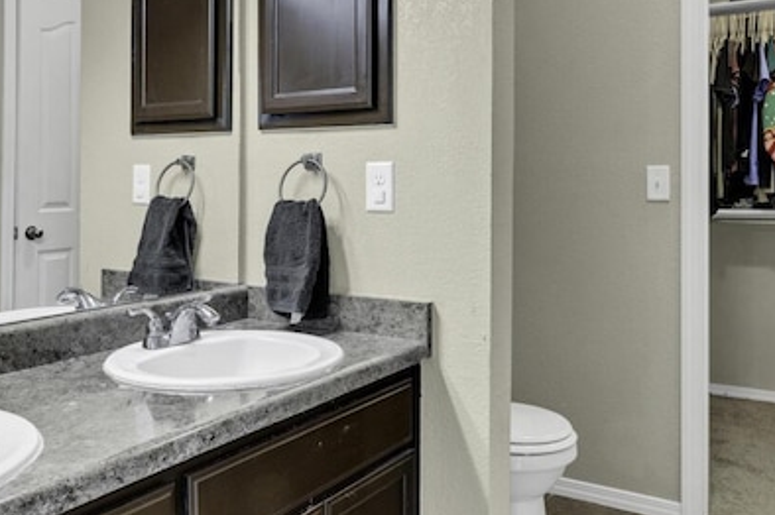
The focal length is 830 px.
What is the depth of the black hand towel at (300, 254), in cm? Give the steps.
Edges: (294, 199), (296, 324)
Real size: about 32.0 cm
Apparent size = sqrt((296 - 294)^2 + (324 - 199)^2) = 125 px
Depth = focal length * real size / apparent size = 830 * 32.0 / 125 = 212.5 cm
